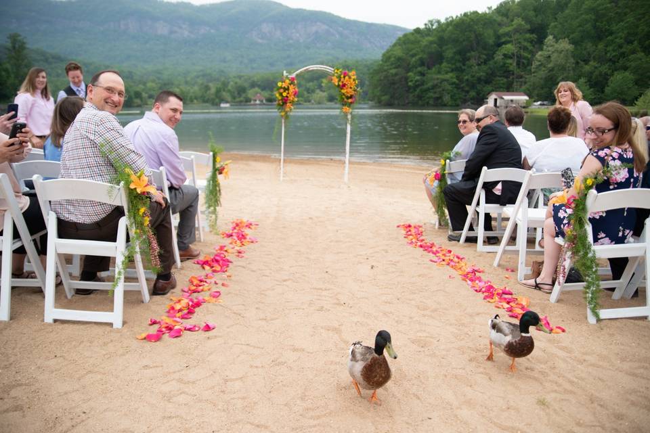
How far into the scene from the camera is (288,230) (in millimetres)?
6922

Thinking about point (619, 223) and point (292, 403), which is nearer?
point (292, 403)

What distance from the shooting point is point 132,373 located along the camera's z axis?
3.03 m

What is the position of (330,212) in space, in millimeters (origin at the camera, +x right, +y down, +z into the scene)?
(92, -80, 8195)

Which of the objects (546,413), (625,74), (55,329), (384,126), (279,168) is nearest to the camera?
(546,413)

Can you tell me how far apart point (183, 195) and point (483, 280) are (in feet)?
11.3

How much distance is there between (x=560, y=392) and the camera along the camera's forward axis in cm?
296

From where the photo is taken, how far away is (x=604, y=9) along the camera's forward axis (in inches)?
2638

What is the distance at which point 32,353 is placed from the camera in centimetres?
319

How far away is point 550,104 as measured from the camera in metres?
73.4

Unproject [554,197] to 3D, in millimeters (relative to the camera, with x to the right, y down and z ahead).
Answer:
(2170, -176, 4266)

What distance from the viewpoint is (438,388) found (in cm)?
298

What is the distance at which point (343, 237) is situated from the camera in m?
6.55

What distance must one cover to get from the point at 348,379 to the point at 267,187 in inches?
336

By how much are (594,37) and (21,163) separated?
84.9 meters

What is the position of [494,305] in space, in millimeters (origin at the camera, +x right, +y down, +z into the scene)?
(1593, 836, 4230)

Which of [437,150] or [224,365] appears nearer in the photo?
[224,365]

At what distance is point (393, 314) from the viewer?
13.3 ft

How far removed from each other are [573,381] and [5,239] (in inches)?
170

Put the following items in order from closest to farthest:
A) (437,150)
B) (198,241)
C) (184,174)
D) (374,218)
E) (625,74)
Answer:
(184,174)
(198,241)
(374,218)
(437,150)
(625,74)

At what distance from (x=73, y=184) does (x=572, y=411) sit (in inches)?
149

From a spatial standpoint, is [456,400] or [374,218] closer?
[456,400]

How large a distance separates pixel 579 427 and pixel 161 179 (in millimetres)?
3964
